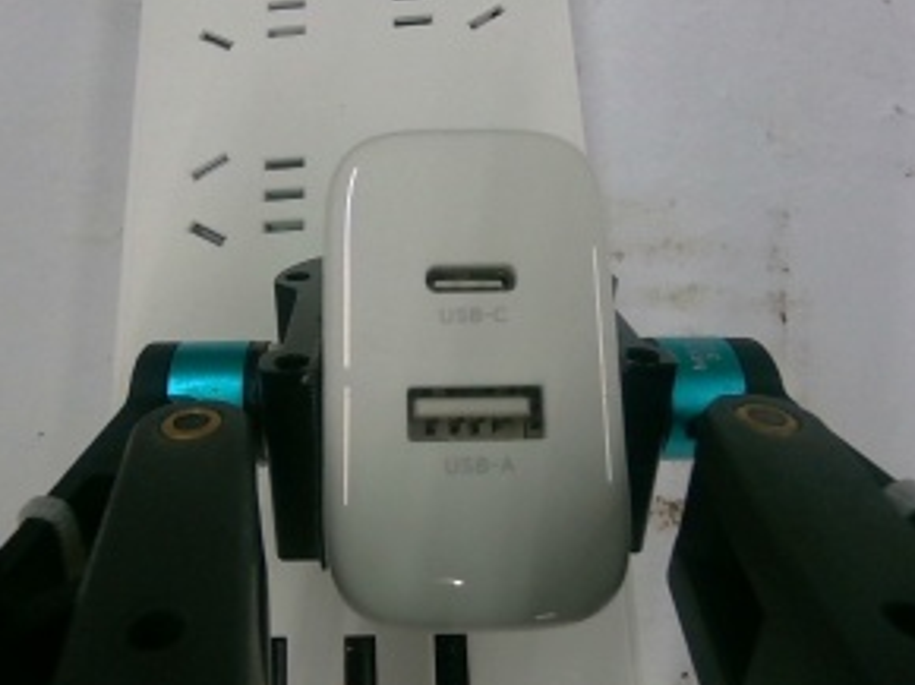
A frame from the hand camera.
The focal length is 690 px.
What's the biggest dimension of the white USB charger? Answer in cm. 6cm.
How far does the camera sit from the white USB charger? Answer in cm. 8cm.
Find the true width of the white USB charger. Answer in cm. 3cm.
